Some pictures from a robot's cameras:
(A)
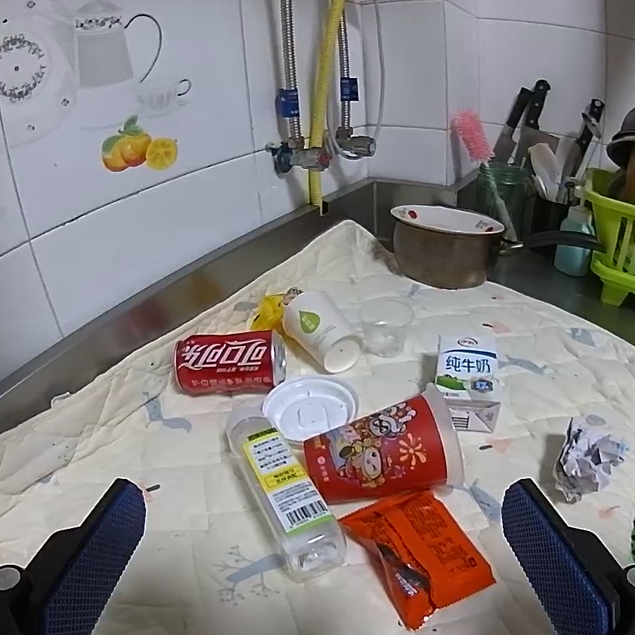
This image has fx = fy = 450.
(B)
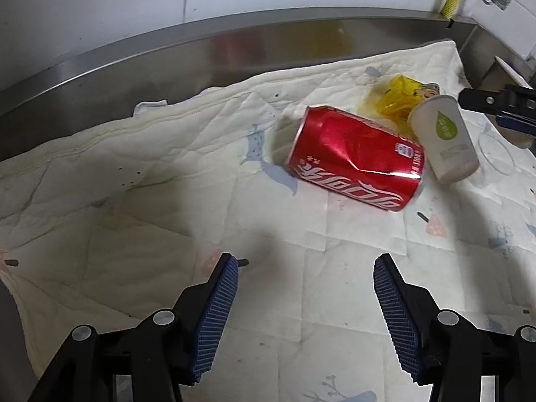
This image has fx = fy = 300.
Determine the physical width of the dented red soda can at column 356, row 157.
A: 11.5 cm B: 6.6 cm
B
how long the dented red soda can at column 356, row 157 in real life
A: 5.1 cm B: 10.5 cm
B
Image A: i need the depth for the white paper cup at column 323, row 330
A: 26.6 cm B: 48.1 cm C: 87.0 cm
B
